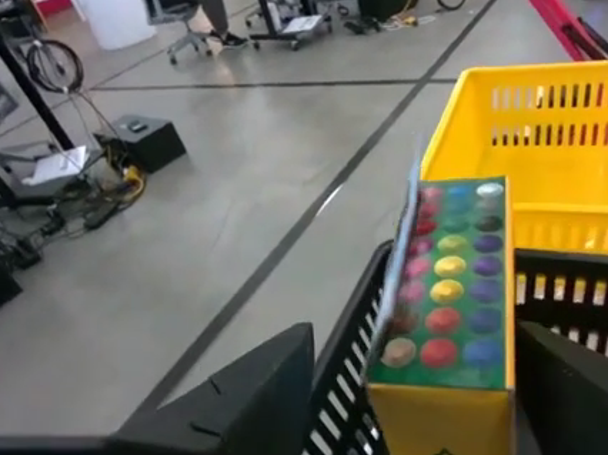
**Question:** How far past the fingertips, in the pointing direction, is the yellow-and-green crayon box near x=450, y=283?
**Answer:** 0.7 centimeters.

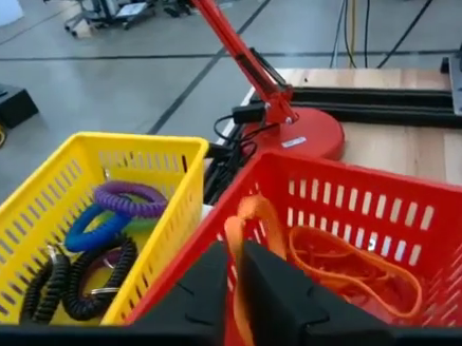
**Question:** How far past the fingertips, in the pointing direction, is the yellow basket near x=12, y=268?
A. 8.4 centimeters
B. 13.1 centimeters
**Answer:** A

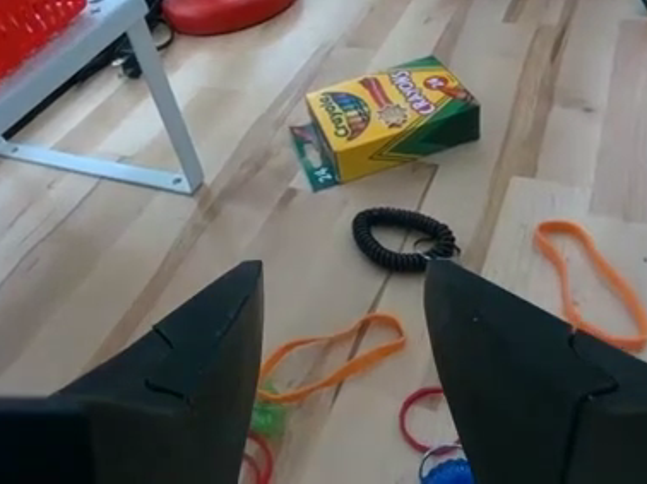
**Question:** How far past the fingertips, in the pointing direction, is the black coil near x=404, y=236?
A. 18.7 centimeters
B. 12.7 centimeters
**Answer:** A

